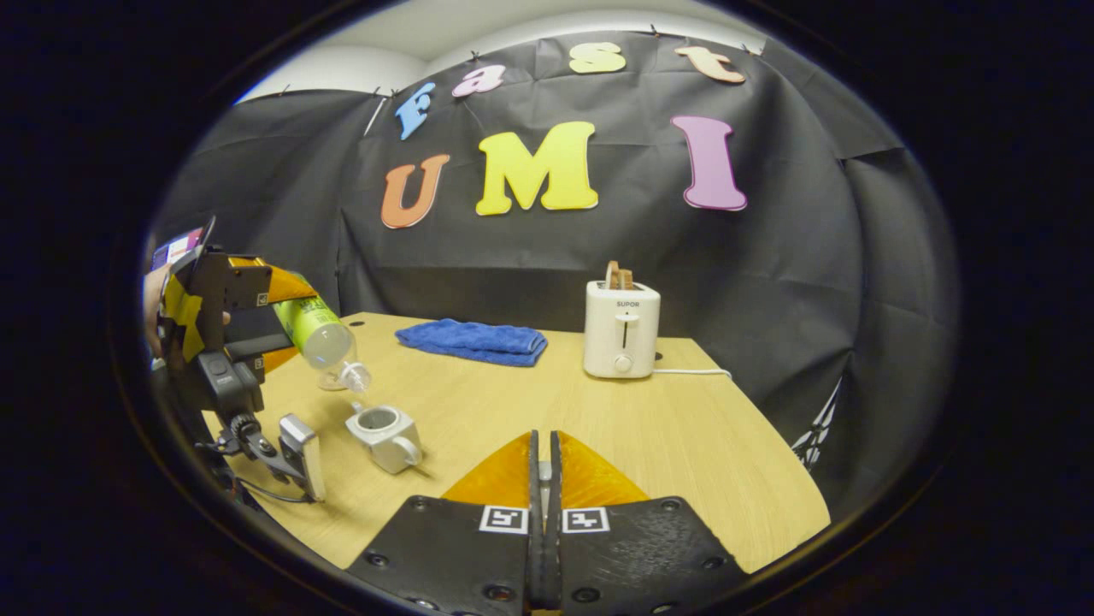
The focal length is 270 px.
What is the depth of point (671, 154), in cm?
48.0
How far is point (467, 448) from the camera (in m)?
0.254
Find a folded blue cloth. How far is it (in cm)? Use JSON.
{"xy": [472, 340], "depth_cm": 56.2}
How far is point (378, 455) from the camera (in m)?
0.174
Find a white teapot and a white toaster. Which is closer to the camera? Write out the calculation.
White teapot: at (385, 436), depth ~ 18.0 cm
White toaster: at (622, 330), depth ~ 41.2 cm
Comparison: 18.0 < 41.2
Answer: white teapot
